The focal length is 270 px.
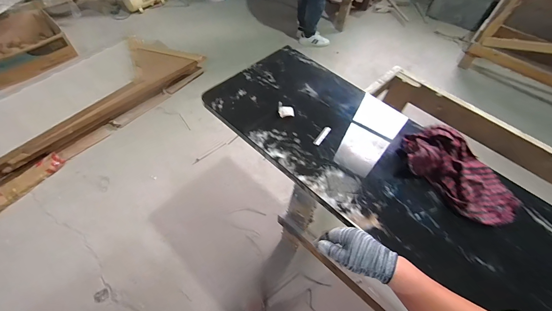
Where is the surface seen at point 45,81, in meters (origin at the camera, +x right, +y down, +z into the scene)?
(-1.273, -0.411, 1.485)

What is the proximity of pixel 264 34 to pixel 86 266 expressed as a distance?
6.952 ft

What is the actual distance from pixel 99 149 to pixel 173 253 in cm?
84.6

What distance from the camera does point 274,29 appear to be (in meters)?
2.41

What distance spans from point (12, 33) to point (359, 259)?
8.923ft

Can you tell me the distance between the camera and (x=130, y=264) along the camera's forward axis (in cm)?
128.1

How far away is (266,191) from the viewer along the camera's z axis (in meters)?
1.56

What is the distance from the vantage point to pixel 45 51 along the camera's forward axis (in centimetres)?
191.2

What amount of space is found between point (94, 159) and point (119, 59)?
0.76 meters

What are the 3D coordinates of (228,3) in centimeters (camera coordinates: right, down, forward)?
(-45.5, -144.5, 256.3)

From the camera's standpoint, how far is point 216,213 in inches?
59.02

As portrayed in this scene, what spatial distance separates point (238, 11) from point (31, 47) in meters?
1.63

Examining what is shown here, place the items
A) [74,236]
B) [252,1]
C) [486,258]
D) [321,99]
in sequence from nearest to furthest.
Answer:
[486,258], [321,99], [74,236], [252,1]

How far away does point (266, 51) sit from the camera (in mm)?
2215

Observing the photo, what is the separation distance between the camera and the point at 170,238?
4.501 ft

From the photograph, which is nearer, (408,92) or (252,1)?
(408,92)

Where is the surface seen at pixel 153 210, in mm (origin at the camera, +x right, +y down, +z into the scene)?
(-660, 296, 1443)

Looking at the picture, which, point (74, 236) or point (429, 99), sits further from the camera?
point (74, 236)

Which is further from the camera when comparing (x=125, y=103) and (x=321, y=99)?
(x=125, y=103)

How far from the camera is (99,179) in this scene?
1.55 metres

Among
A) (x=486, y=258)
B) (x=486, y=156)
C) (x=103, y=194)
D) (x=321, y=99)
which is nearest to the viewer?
(x=486, y=258)

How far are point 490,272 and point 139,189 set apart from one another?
1.57 meters

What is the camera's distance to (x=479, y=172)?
0.76 metres
